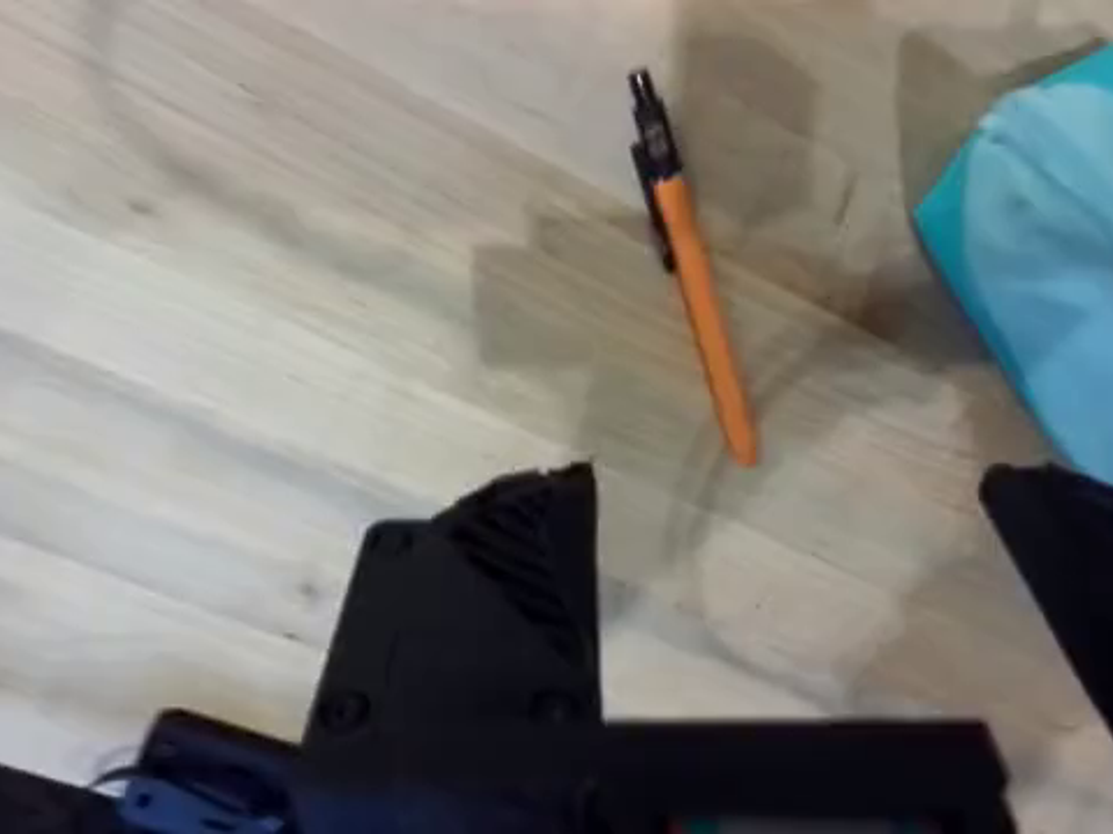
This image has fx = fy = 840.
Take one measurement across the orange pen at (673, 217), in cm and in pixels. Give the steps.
Physical size ≈ 14.3 cm
Edges: (633, 73), (742, 464)
Apparent size = √((742 − 633)² + (464 − 73)²) = 406 px
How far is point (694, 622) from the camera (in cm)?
36.0
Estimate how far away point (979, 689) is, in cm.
38.3
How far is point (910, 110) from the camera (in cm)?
26.9
